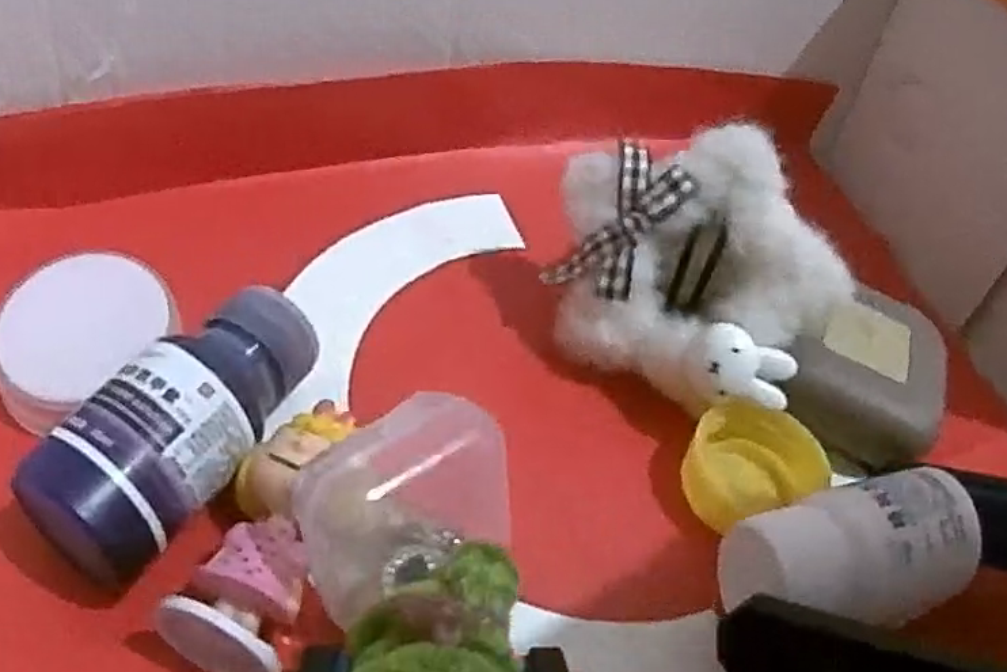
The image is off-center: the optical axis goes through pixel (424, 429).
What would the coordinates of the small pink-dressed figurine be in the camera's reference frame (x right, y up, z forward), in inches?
(-1.1, -0.7, 4.7)

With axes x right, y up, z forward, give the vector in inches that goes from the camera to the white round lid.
(-2.6, 0.9, 5.8)

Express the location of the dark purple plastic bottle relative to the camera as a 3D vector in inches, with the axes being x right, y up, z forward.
(-1.6, 0.1, 4.8)

